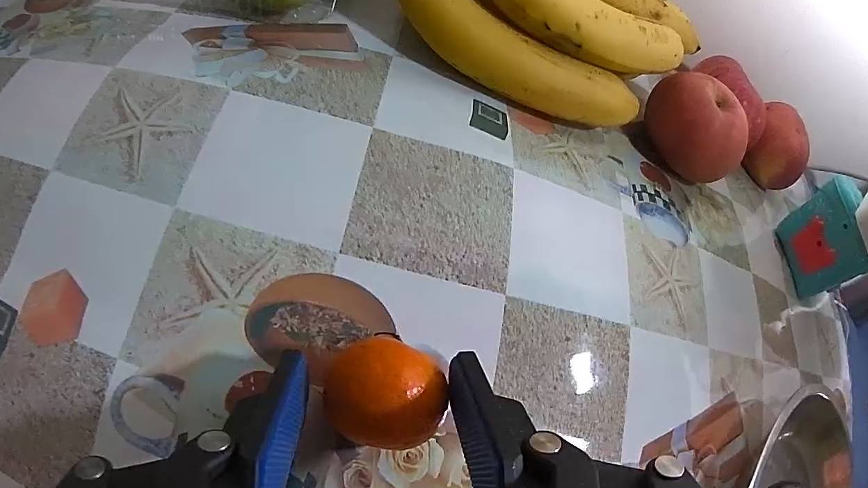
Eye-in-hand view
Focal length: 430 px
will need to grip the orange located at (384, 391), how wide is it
About 1.3 in.
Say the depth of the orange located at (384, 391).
About 4.2 in.
